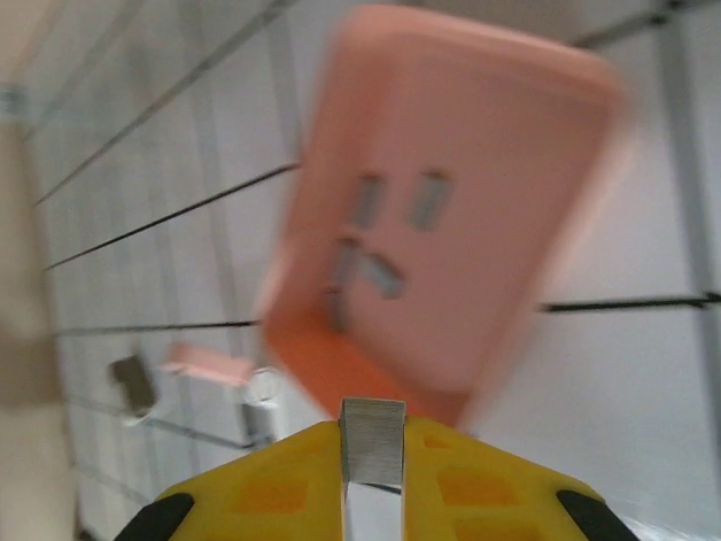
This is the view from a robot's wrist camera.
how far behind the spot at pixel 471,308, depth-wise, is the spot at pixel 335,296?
5.7 cm.

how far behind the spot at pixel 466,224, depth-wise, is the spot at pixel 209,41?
13.2 cm.

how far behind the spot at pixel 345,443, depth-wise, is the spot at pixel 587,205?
9.4 cm.

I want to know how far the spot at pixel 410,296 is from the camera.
23.5 cm.

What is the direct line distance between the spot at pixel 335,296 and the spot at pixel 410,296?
5.3 cm.

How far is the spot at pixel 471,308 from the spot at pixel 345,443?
14.1 cm.

